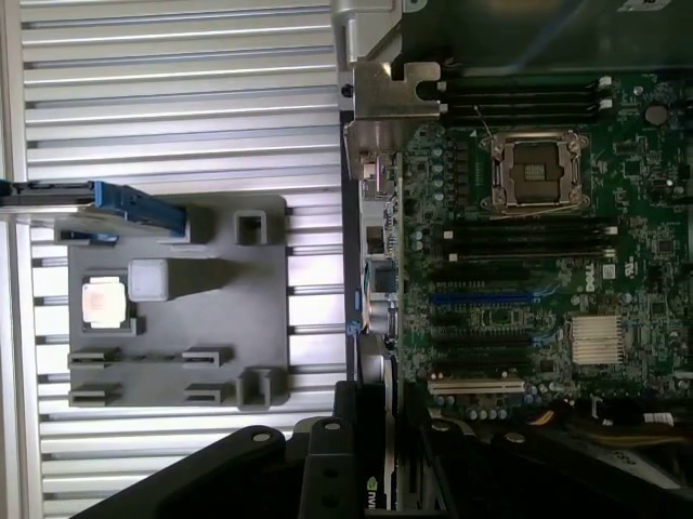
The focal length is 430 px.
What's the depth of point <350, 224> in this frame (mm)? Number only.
401

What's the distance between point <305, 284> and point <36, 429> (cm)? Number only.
31.2

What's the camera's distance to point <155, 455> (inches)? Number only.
16.8

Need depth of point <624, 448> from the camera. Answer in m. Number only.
0.347

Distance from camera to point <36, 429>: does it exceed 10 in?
Yes

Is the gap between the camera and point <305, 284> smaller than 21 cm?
No

